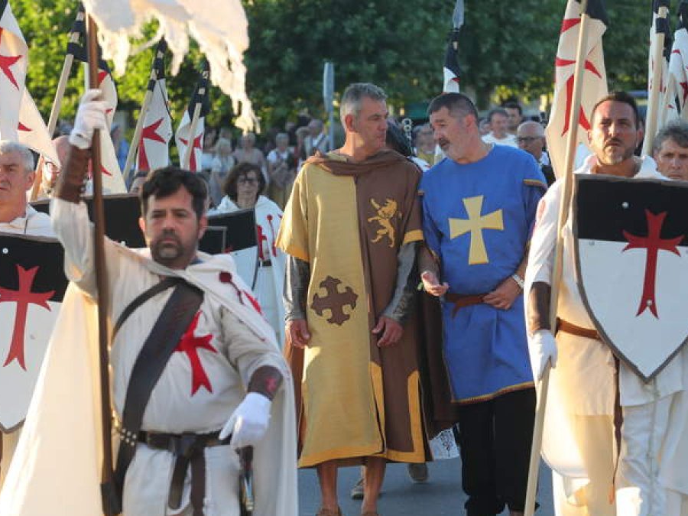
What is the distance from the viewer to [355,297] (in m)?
7.87

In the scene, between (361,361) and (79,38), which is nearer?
(361,361)

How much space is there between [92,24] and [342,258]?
3.07 meters

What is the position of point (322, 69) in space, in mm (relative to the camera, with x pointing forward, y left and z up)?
(29517, 365, 3154)

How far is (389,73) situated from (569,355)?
2318cm

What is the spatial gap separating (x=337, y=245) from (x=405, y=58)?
21728mm

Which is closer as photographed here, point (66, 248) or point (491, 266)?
point (66, 248)

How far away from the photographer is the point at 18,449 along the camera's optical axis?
5269 mm

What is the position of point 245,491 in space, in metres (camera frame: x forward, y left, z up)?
(5.19, 0.29, -0.69)

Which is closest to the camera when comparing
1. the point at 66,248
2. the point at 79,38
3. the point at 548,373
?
the point at 66,248

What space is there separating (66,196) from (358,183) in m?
3.07

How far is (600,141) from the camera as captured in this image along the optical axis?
673 centimetres

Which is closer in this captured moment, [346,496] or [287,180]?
[346,496]

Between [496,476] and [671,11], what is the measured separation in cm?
4178

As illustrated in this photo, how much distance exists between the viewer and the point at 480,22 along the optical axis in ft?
109

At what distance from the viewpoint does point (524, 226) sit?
771 cm

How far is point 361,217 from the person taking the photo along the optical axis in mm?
7859

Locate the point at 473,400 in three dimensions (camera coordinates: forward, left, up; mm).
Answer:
(7698, -567, -622)

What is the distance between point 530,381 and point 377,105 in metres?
1.39

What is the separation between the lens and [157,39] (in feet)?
15.9

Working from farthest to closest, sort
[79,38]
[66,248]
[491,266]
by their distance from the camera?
[79,38], [491,266], [66,248]

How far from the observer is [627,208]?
650 cm

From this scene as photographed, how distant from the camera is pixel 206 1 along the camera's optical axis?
496 cm
